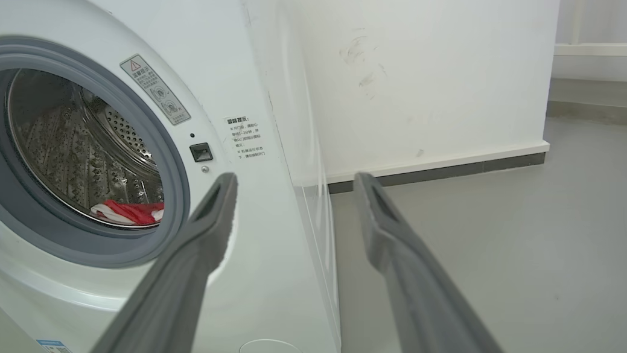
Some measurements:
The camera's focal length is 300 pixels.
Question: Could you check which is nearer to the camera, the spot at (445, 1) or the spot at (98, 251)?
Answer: the spot at (98, 251)

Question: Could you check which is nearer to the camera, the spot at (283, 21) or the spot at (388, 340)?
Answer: the spot at (283, 21)

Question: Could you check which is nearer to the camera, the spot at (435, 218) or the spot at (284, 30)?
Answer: the spot at (284, 30)

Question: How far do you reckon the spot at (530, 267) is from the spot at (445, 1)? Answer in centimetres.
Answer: 66.0 cm

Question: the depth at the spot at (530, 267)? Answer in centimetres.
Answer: 68.4 cm

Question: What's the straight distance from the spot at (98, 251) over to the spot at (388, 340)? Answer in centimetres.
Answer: 54.9 cm

